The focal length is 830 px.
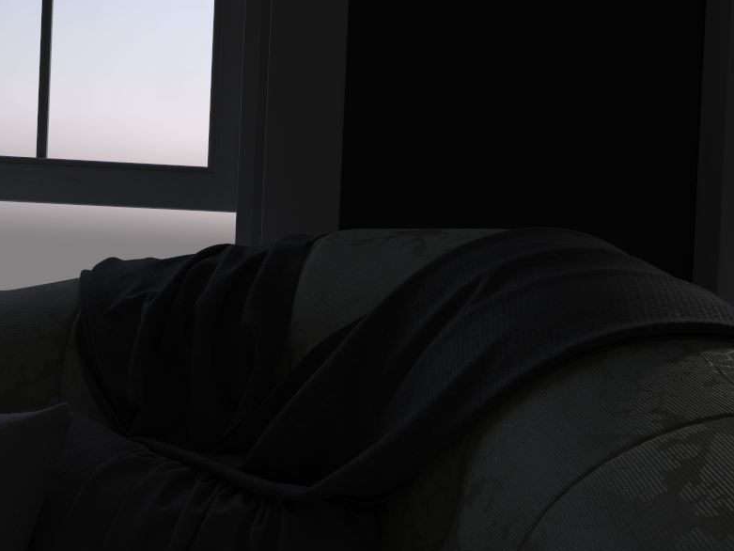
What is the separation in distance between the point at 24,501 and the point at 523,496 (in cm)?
65

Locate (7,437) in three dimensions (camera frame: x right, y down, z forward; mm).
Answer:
(-440, 198, 1027)

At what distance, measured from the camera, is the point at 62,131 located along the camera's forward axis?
6.54ft

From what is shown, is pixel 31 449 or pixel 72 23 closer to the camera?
pixel 31 449

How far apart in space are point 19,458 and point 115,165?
1086mm

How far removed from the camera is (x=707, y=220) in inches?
82.3

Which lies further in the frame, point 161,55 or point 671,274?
point 671,274

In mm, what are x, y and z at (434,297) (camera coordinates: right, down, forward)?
(87, 28, 1063)

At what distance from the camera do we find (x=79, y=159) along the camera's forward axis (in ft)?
6.56

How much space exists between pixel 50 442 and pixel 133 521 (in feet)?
0.48

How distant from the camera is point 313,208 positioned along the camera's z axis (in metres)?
1.94

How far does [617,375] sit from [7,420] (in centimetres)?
74

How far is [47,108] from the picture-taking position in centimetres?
198

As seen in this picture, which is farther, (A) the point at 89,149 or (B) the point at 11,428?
(A) the point at 89,149

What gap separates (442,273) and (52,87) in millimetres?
1316

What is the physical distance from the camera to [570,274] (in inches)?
36.7

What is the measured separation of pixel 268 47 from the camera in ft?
6.46

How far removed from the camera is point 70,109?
199cm

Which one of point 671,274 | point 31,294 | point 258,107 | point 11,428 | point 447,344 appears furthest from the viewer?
point 671,274

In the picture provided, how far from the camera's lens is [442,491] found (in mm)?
914

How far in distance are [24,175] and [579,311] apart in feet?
5.02

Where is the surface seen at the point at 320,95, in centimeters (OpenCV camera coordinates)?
(-11, -42, 193)

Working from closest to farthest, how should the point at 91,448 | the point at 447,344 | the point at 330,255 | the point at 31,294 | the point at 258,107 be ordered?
the point at 447,344 → the point at 91,448 → the point at 330,255 → the point at 31,294 → the point at 258,107
